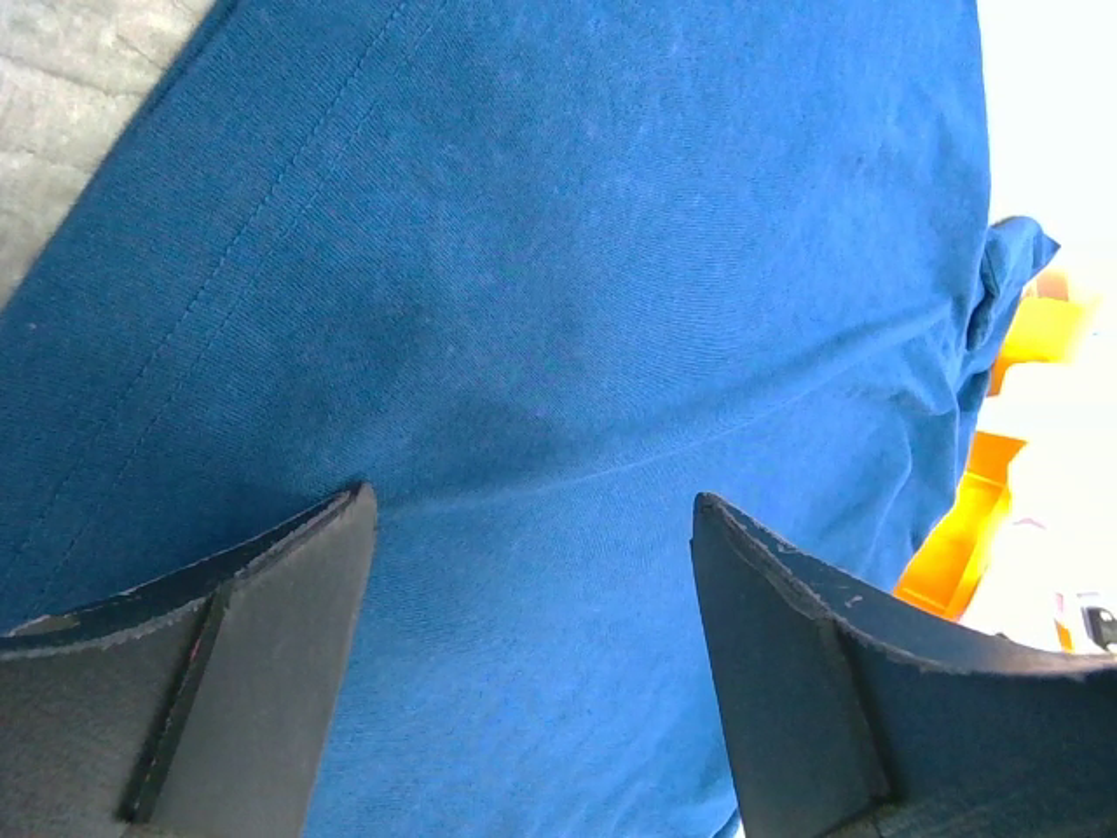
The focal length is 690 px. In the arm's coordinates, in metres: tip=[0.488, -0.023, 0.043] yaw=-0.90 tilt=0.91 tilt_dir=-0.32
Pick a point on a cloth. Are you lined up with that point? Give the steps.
Cloth: at (552, 271)
Spot straight below the gripper: (448, 461)
Gap right in the picture ≈ 0.034 m
Gap up in the picture ≈ 0.042 m
Picture right, in the arm's axes = (cos(yaw), sin(yaw)) = (cos(-0.90), sin(-0.90)) = (0.622, -0.783)
Picture up, in the arm's axes = (-sin(yaw), cos(yaw)) = (0.783, 0.622)
Move = gap right × picture right + gap up × picture up = 0.034 × (0.622, -0.783) + 0.042 × (0.783, 0.622) = (0.054, 0.000) m
New position = tip + move = (0.488, -0.023) + (0.054, 0.000) = (0.542, -0.023) m
Length of the move = √(0.054² + 0.000²) = 0.054 m
Lined up (within 0.02 m)? 0.054 ≥ 0.02, so no
